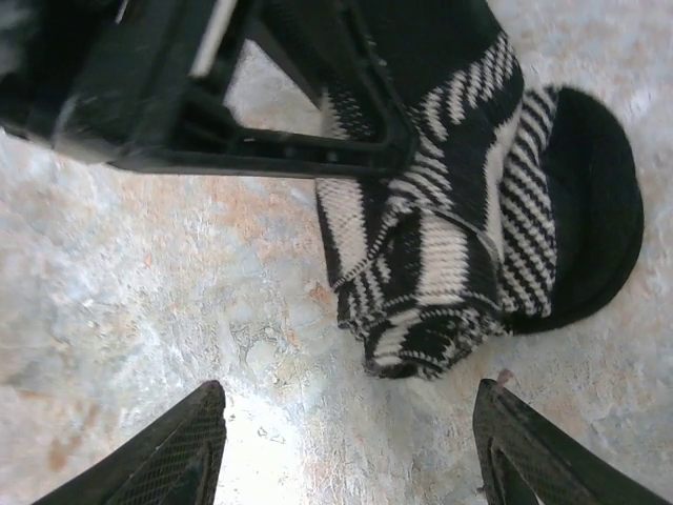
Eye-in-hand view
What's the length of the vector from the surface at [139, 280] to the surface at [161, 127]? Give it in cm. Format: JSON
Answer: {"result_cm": 12.7}
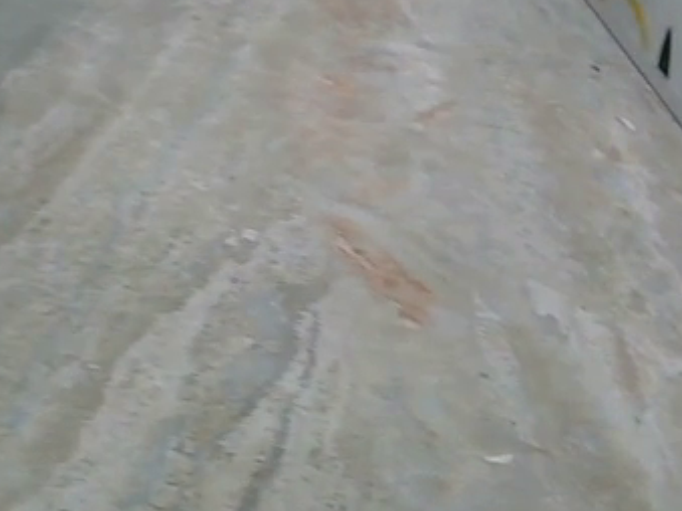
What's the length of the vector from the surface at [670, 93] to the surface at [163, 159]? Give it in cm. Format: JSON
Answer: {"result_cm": 30.4}
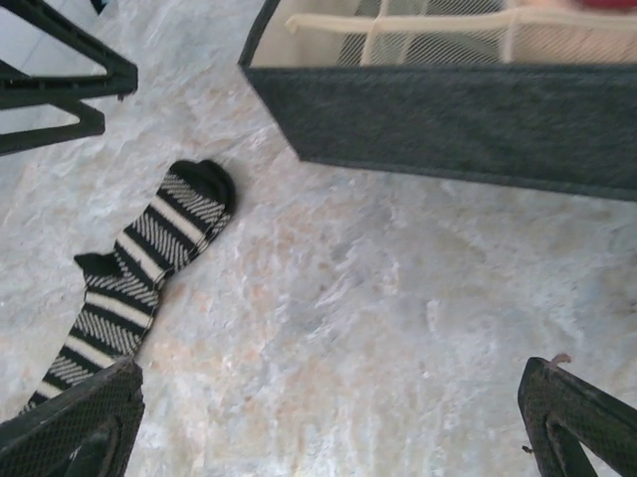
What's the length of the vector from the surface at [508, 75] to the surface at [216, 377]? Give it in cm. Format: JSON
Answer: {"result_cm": 26.9}
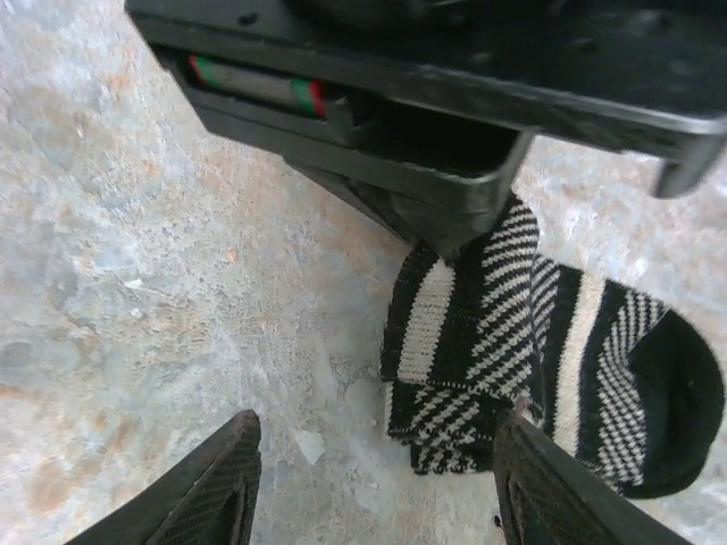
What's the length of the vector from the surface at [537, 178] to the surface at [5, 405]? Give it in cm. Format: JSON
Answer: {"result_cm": 22.9}
